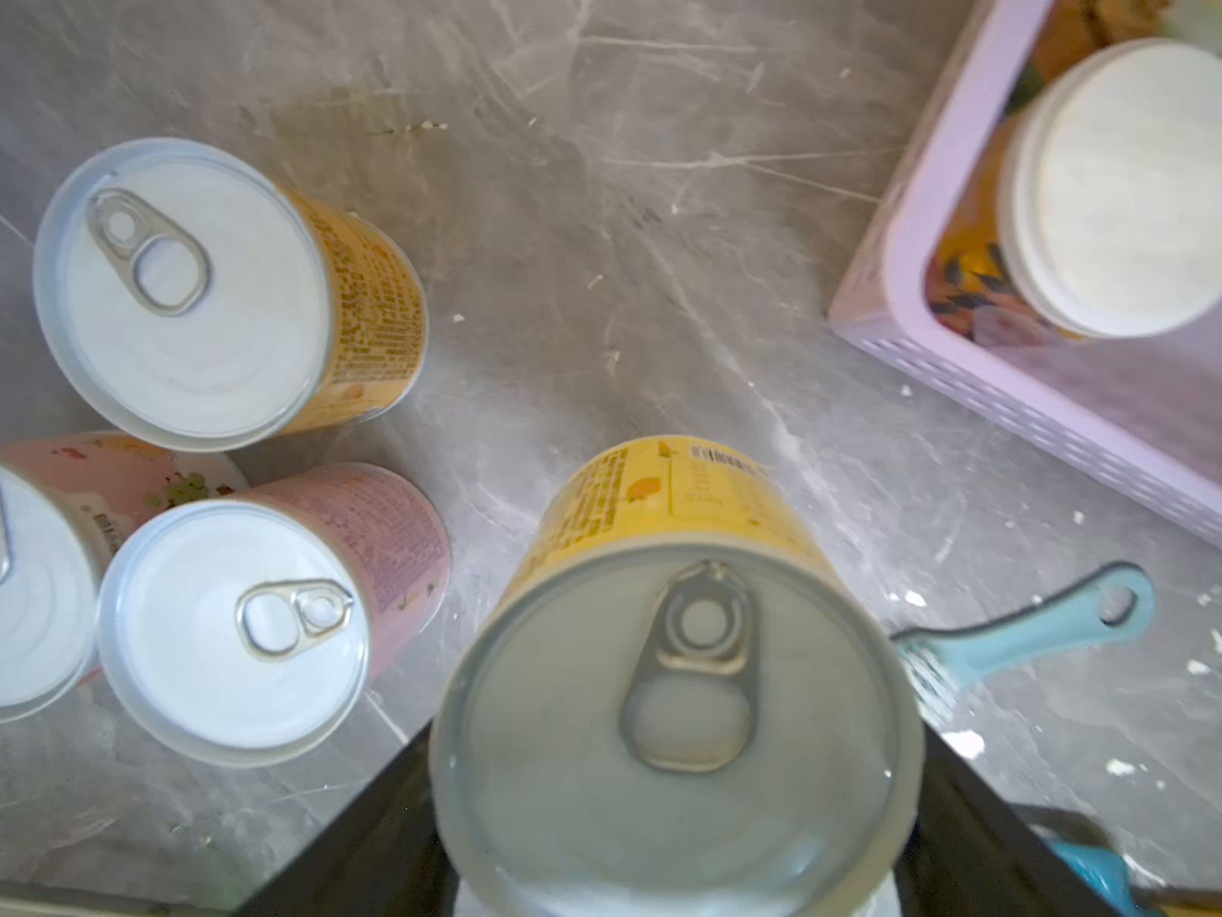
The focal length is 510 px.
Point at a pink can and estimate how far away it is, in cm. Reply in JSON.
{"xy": [75, 510], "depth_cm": 14.3}
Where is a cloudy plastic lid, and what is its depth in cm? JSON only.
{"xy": [238, 708], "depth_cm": 14.9}
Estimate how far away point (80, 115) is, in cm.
18.4
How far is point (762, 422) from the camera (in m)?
0.206
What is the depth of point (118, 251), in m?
0.134
